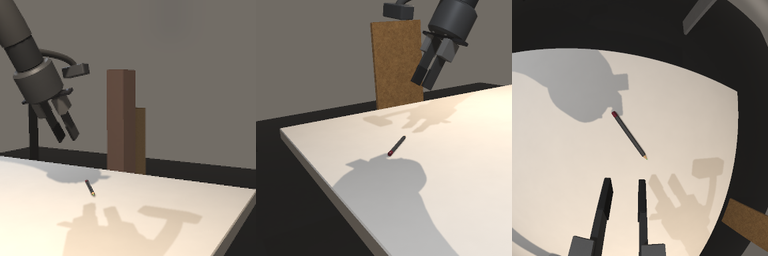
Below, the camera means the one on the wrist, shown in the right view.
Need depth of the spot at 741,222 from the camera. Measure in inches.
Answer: about 42.3 inches
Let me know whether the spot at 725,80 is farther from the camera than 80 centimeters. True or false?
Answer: true
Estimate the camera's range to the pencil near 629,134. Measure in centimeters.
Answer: about 24.0 centimeters
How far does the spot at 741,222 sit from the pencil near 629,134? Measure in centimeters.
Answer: about 215.6 centimeters
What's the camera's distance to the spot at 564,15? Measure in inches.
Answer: about 40.2 inches
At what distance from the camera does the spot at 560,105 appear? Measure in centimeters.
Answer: about 22.0 centimeters
